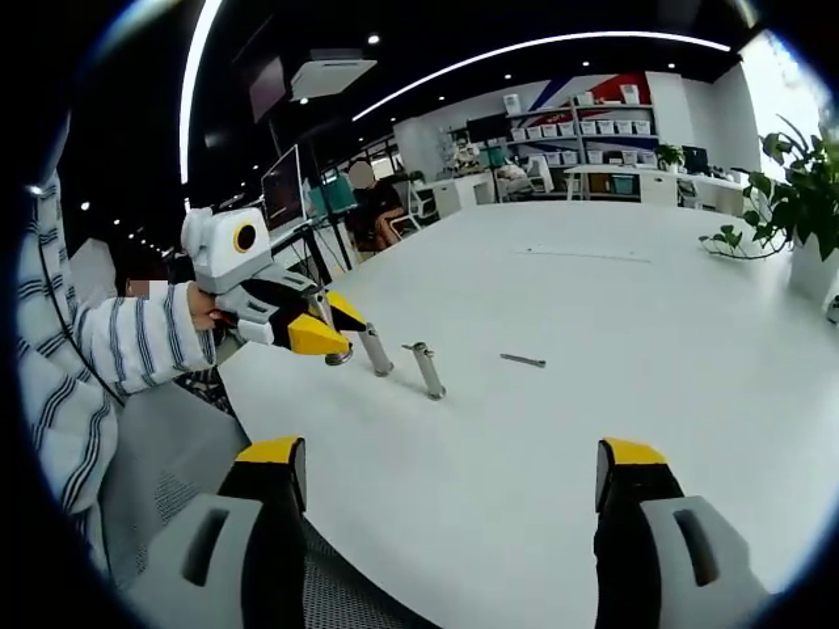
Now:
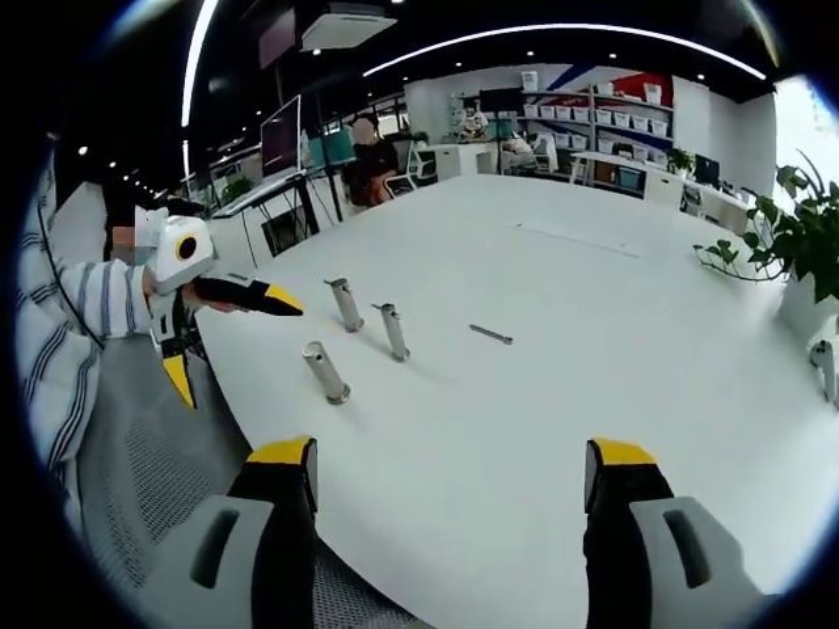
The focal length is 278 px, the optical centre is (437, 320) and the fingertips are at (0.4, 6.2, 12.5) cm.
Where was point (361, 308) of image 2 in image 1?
[389, 351]
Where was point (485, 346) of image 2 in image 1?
[519, 373]
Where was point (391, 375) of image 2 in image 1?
[428, 413]
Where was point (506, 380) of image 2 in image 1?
[544, 403]
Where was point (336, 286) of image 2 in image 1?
[362, 331]
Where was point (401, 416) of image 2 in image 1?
[444, 451]
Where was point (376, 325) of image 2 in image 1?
[409, 366]
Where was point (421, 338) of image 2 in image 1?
[454, 374]
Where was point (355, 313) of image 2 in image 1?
[384, 357]
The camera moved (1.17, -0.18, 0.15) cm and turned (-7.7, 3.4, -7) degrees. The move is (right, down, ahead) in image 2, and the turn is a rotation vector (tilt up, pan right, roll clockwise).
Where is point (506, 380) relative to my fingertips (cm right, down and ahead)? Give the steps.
Same point in image 1: (544, 403)
Lens distortion: small
Without the rotation = (544, 403) rotated by (7.7, -3.4, 7) degrees = (514, 373)
Disparity in x = 514 - 506 = 8 px, too small to triangulate
Depth ~ 24.3 cm
Right of the camera ~ 6.3 cm
Down from the camera ~ 5.5 cm
Offset = (right, down, depth) - fingertips = (6.3, 5.5, 24.3) - (0.4, 6.2, 12.5) = (5.9, -0.7, 11.8) cm
Would the fingertips close on that exact spot? no
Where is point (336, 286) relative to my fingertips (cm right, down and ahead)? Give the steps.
Same point in image 1: (362, 331)
Lens distortion: small
Without the rotation = (362, 331) rotated by (7.7, -3.4, 7) degrees = (345, 283)
Disparity in x = 345 - 336 = 9 px, too small to triangulate
Depth ~ 28.8 cm
Right of the camera ~ -11.0 cm
Down from the camera ~ -3.7 cm
Offset = (right, down, depth) - fingertips = (-11.0, -3.7, 28.8) - (0.4, 6.2, 12.5) = (-11.4, -9.9, 16.3) cm
Would the fingertips close on that exact spot? no
